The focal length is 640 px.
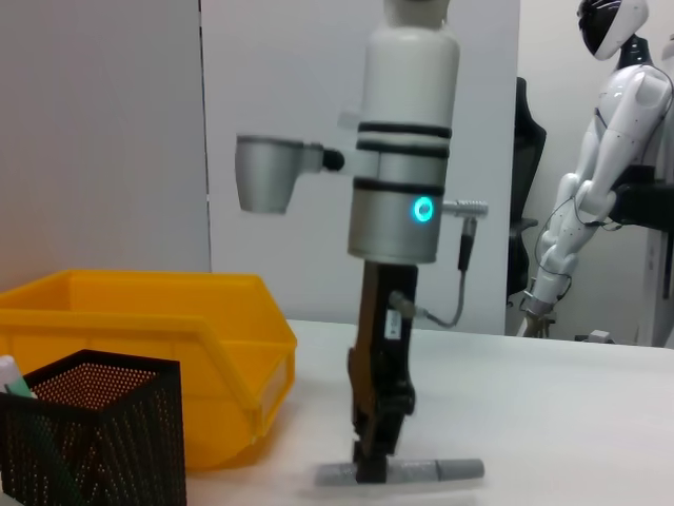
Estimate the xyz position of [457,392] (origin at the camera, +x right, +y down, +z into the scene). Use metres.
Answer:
(0.122, 0.131, 0.615)

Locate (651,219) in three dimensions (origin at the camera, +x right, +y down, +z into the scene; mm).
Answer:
(949, -105, 1912)

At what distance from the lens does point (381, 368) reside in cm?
39.8

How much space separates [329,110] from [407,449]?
477 millimetres

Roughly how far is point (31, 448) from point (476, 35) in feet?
2.195

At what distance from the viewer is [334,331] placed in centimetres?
81.0

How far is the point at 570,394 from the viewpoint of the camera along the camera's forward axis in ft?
2.001

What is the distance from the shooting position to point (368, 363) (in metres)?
0.400

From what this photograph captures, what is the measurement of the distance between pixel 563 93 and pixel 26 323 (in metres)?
2.504

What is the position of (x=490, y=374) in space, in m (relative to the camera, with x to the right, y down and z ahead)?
(0.165, 0.123, 0.661)

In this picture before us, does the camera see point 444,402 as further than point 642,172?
No

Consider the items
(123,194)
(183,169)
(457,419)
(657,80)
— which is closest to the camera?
(457,419)

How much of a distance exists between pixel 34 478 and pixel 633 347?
64.0cm

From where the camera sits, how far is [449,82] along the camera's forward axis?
0.376 m

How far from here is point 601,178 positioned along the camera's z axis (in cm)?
189.9

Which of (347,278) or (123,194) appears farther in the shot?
(347,278)

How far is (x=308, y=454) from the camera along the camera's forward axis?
49.7cm

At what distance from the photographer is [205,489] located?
45.0 centimetres

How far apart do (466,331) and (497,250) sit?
114 millimetres

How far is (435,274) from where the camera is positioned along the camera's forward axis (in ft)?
2.763

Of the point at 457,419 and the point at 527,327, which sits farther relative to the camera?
the point at 527,327

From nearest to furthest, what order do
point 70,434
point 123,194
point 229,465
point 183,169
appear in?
point 70,434
point 229,465
point 123,194
point 183,169

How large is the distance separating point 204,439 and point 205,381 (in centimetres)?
4.6
